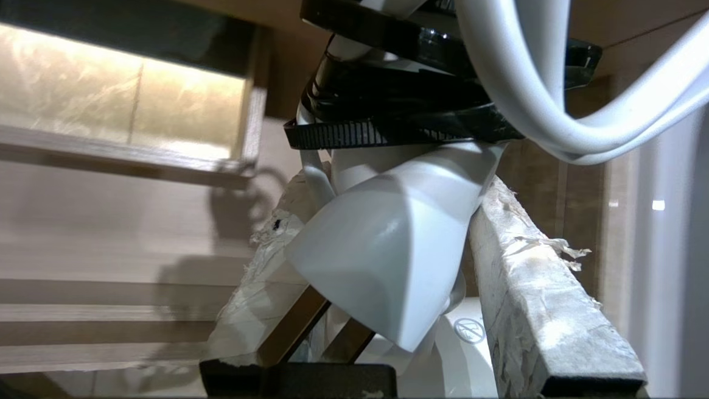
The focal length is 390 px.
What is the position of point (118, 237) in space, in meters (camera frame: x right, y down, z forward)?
(-0.324, 0.052, 0.549)

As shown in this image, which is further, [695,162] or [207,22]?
[207,22]

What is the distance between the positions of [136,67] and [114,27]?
239mm

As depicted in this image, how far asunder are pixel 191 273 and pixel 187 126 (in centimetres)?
36.4

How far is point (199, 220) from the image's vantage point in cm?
58.7

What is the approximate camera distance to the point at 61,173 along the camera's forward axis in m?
0.525

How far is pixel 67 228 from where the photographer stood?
1.728 feet

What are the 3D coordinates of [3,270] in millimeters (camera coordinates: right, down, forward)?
(-438, 89, 501)

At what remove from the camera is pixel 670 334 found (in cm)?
44.2

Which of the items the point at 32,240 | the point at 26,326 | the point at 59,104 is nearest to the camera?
the point at 26,326

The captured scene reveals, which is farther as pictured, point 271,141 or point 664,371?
point 271,141

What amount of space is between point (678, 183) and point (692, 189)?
0.016 meters

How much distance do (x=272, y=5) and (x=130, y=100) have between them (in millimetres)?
523

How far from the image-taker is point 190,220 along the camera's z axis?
58.3 cm

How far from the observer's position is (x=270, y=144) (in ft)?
2.056

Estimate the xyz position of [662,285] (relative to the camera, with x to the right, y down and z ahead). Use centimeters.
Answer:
(35.6, 9.9, 44.0)

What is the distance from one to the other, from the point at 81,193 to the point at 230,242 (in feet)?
0.666

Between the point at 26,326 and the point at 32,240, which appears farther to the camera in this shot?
the point at 32,240

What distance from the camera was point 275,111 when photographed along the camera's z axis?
0.631m

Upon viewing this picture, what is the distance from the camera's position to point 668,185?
0.444 meters

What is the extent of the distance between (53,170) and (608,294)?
2.314 feet

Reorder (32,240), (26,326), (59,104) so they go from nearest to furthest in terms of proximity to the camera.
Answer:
(26,326)
(32,240)
(59,104)

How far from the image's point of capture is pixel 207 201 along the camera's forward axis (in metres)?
0.591
